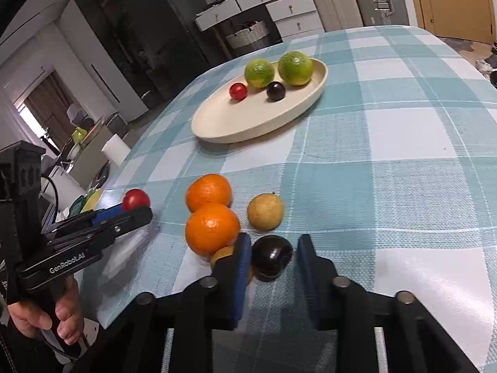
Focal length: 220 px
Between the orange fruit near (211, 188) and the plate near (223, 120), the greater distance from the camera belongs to the plate.
